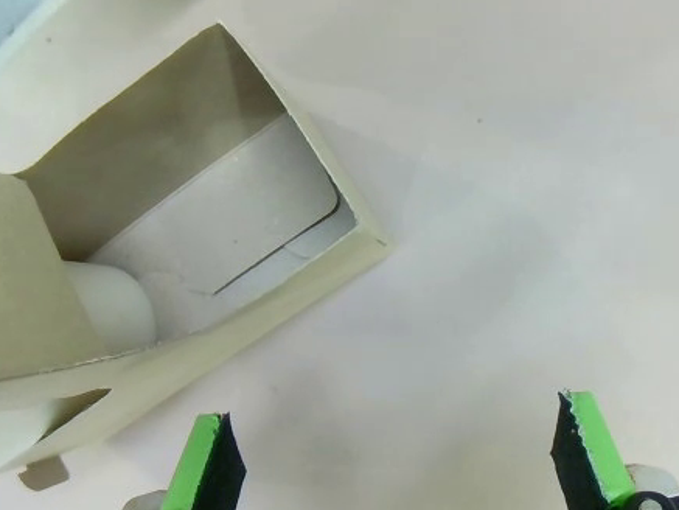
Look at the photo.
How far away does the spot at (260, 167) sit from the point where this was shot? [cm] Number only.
26.0
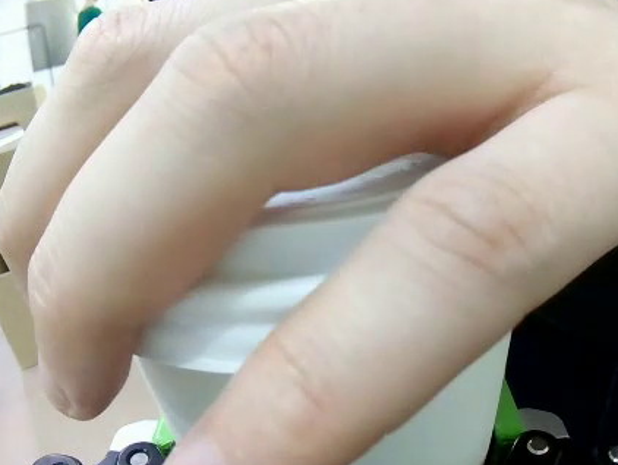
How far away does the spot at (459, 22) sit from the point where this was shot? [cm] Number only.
7.1
